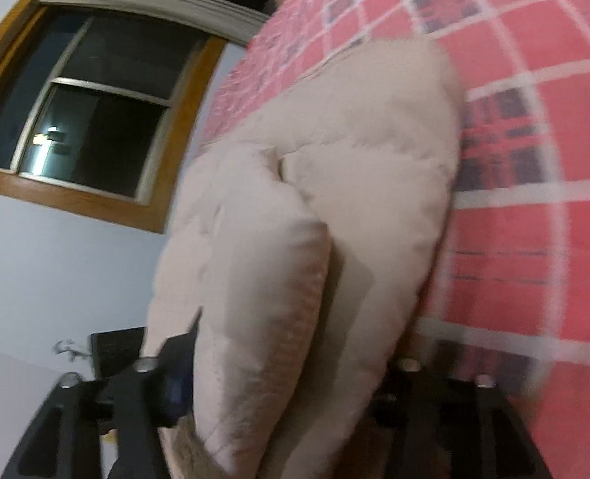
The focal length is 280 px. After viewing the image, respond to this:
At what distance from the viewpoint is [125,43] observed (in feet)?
4.239

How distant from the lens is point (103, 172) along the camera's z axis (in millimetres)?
1331

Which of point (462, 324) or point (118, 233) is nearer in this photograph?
point (462, 324)

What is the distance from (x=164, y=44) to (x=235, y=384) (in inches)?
84.94

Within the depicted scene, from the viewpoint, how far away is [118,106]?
4.456 feet

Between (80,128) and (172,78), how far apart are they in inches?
27.54

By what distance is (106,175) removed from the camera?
52.67 inches

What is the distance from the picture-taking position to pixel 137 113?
142.0cm

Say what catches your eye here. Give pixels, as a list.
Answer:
- bed (545, 131)
- wood-framed window (66, 108)

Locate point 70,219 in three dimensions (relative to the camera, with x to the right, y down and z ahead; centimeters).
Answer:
(-128.1, -12.8, 119.1)

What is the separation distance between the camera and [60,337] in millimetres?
1051

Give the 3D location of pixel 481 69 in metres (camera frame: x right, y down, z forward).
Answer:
(0.106, -0.096, 0.105)

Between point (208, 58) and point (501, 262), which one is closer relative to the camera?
point (501, 262)

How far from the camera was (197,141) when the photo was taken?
1.546 metres

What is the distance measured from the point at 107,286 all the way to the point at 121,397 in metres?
1.583

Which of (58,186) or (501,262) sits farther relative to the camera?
(58,186)

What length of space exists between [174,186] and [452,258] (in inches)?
63.52

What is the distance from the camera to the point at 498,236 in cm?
9.6
